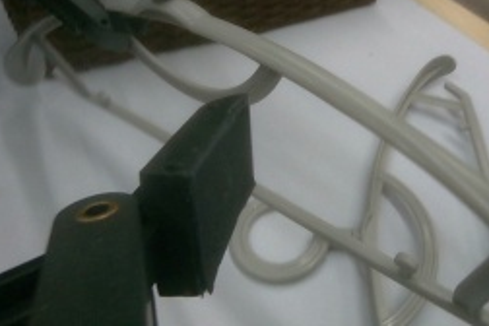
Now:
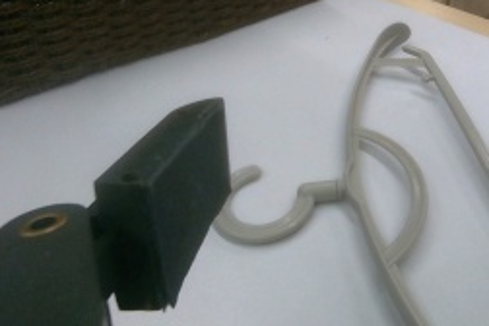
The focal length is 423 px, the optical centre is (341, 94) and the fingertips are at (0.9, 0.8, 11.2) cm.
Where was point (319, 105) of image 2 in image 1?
[350, 135]
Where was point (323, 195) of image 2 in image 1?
[337, 241]
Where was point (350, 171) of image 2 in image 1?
[367, 221]
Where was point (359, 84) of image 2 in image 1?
[395, 116]
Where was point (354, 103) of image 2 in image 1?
[384, 141]
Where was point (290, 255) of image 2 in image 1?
[300, 297]
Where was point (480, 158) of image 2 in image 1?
out of view
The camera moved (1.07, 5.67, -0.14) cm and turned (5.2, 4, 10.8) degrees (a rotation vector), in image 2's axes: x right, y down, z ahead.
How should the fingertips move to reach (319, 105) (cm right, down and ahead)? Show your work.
Same point in image 1: (350, 135)
Lens distortion: small
Corrected for the turn = (350, 135) rotated by (-5.2, -4, -10.8) degrees = (332, 174)
Disparity in y = 174 − 105 = 69 px
Pixels from centre = 174 − 94 = 80 px
Depth = (focal length × move down − pixels from centre × move ahead) ÷ disparity = (423 × 5.67 − 80 × (-0.14)) ÷ 69 = (2398.41 − (-11.2)) ÷ 69 = 2409.61 ÷ 69 = 34.9 cm
Right of the camera = (x − centre x) × depth ÷ focal length = (319 − 341) × 34.9 ÷ 423 = -1.8 cm
Down from the camera = (y − centre y) × depth ÷ focal length = (105 − 94) × 34.9 ÷ 423 = 0.9 cm
From the fingertips = (right, down, depth) − fingertips = (-1.8, 0.9, 34.9) − (0.9, 0.8, 11.2) = (-2.7, 0.1, 23.7) cm
Between the fingers? no
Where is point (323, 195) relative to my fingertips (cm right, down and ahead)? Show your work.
Same point in image 1: (337, 241)
Lens distortion: small
Corrected for the turn = (337, 241) rotated by (-5.2, -4, -10.8) degrees = (339, 286)
Disparity in y = 286 − 195 = 91 px
Pixels from centre = 286 − 94 = 192 px
Depth = (focal length × move down − pixels from centre × move ahead) ÷ disparity = (423 × 5.67 − 192 × (-0.14)) ÷ 91 = (2398.41 − (-26.88)) ÷ 91 = 2425.29 ÷ 91 = 26.7 cm
Right of the camera = (x − centre x) × depth ÷ focal length = (323 − 341) × 26.7 ÷ 423 = -1.1 cm
Down from the camera = (y − centre y) × depth ÷ focal length = (195 − 94) × 26.7 ÷ 423 = 6.4 cm
From the fingertips = (right, down, depth) − fingertips = (-1.1, 6.4, 26.7) − (0.9, 0.8, 11.2) = (-2.0, 5.6, 15.5) cm
Between the fingers? no
